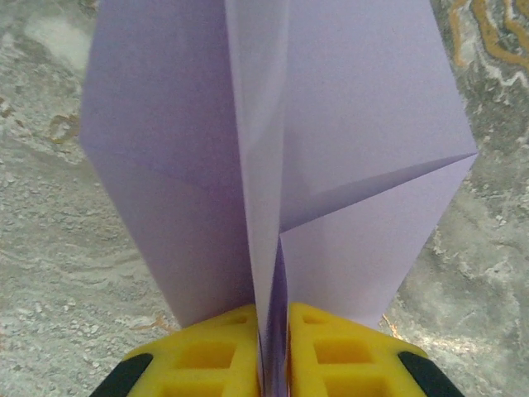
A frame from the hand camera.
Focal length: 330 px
Q: in the gripper frame, how should the end effector translate to align with the paper @ (252, 124)?
A) 0.6 centimetres to the left, then 5.2 centimetres up
B) 0.6 centimetres to the left, then 5.2 centimetres down
Answer:
A)
Forward distance along the tool axis, fingertips to the paper @ (252, 124)?
A) 3.3 centimetres
B) 1.9 centimetres
Answer:
B)
